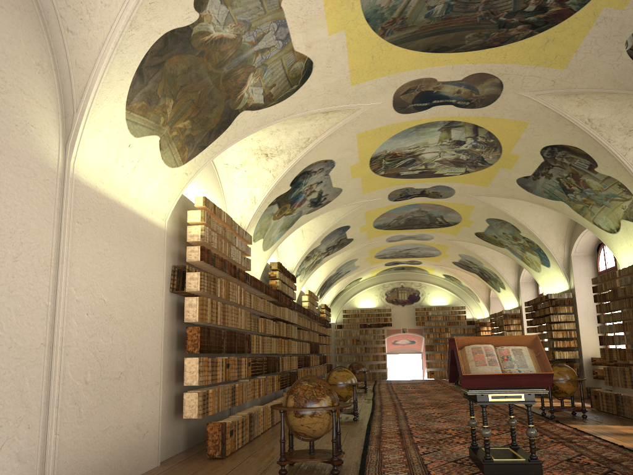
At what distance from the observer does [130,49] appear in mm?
6933

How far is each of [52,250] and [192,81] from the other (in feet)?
11.2

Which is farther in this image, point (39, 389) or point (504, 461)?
point (504, 461)

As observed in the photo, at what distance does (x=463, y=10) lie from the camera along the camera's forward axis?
942 centimetres

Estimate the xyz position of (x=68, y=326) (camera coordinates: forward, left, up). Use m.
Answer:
(6.67, 3.02, -0.95)

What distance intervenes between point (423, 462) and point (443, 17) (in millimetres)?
7516

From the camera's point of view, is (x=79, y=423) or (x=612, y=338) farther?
(x=612, y=338)

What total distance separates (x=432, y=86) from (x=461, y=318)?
27673mm

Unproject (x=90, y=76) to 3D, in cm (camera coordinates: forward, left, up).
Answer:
(676, 279, 212)

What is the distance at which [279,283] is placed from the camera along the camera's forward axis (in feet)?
59.4

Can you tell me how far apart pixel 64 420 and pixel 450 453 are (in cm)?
626

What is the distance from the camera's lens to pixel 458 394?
22.4 m

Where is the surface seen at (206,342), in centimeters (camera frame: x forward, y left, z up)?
(1009, 203, -174)

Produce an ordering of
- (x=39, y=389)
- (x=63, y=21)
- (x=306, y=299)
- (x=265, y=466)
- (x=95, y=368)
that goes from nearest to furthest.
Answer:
(x=39, y=389), (x=63, y=21), (x=95, y=368), (x=265, y=466), (x=306, y=299)

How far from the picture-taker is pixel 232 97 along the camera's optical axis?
9.53m

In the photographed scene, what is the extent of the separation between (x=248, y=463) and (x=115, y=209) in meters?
4.66

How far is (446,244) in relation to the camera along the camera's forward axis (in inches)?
1123

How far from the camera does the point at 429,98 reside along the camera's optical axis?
41.4ft

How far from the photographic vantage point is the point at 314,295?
27.6 m

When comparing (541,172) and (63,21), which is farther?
(541,172)

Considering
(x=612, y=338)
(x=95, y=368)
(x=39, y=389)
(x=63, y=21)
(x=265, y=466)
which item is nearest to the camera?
(x=39, y=389)

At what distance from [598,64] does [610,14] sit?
1487 millimetres

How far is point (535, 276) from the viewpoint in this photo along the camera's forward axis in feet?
79.4
